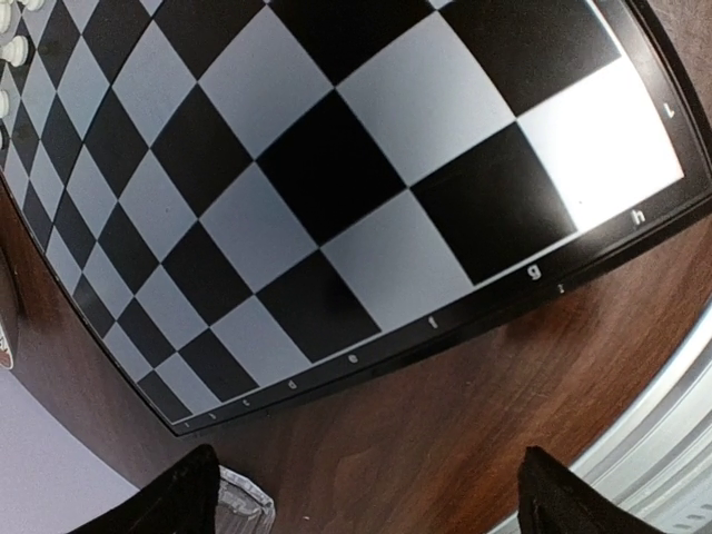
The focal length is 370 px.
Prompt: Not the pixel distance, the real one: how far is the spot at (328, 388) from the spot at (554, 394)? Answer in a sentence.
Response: The vector from the spot at (328, 388) to the spot at (554, 394) has a length of 0.085 metres.

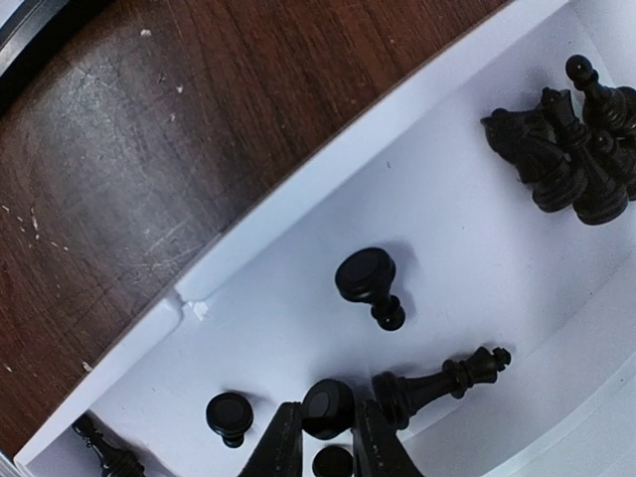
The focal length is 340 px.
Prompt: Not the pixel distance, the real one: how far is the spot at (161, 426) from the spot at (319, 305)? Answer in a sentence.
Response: The vector from the spot at (161, 426) to the spot at (319, 305) has a length of 0.086 metres.

